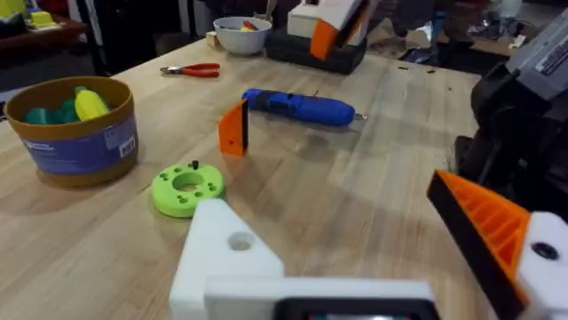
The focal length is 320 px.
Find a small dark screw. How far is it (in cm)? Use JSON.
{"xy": [194, 165], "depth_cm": 42.1}
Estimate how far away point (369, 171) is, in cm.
47.9
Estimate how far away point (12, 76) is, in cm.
273.8
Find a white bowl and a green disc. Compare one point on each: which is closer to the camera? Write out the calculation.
White bowl: pixel (241, 34), depth ≈ 79.4 cm
Green disc: pixel (186, 188), depth ≈ 41.6 cm
Comparison: 41.6 < 79.4
Closer to the camera: green disc
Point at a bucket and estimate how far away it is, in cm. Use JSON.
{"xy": [75, 133], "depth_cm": 35.8}
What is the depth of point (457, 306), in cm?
31.2
